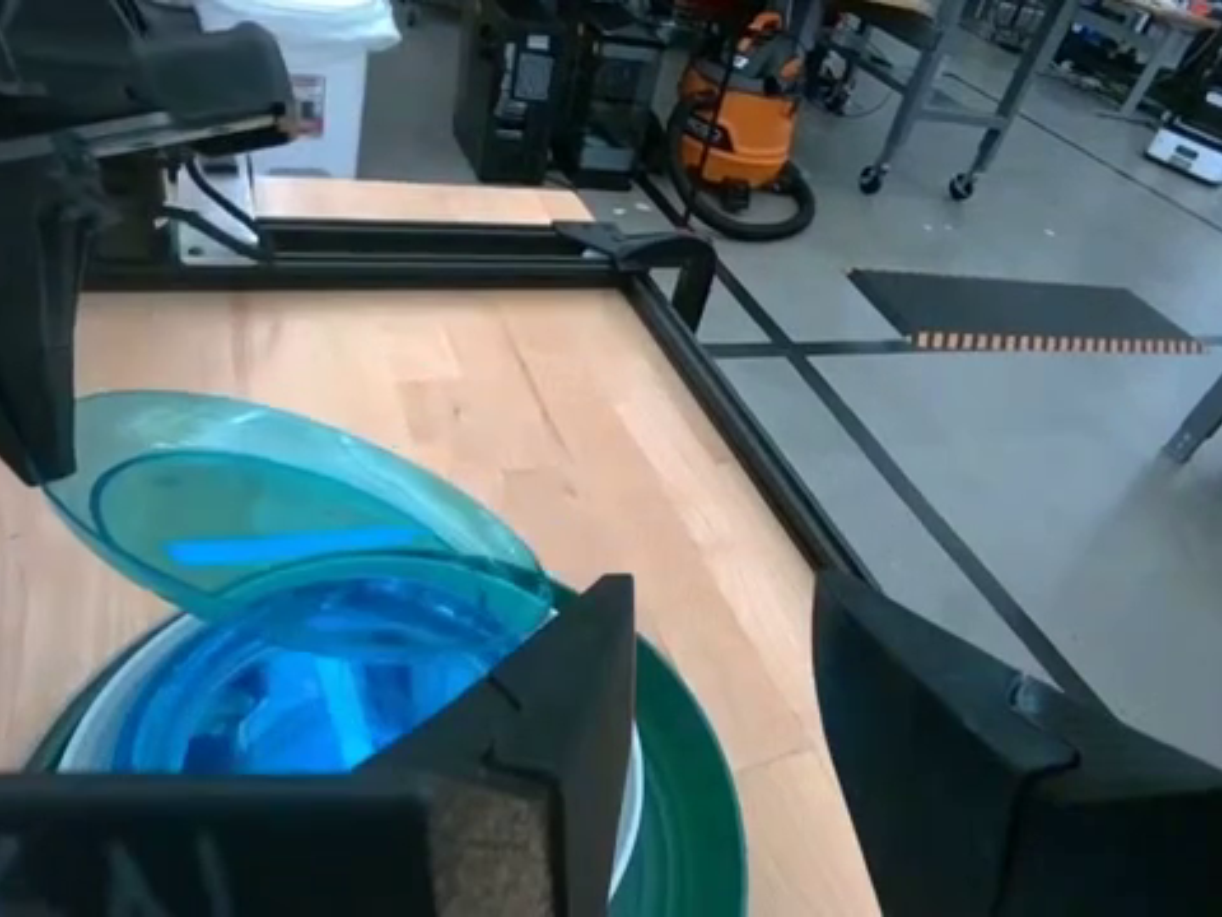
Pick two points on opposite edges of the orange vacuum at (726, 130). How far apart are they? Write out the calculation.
True size: about 50.1 cm
Opposite edges: (665, 135), (792, 125)
Size in pixels = sqrt((792 - 665)^2 + (135 - 125)^2) = 127 px
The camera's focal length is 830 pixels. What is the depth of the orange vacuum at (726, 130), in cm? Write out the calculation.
Depth = focal length * true size / size in pixels = 830 * 50.1 / 127 = 327.4 cm
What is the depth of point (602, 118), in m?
3.063
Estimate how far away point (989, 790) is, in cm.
6.3
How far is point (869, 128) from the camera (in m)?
4.522
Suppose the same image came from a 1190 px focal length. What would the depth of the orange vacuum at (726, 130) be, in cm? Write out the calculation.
Depth = focal length * true size / size in pixels = 1190 * 50.1 / 127 = 469.4 cm
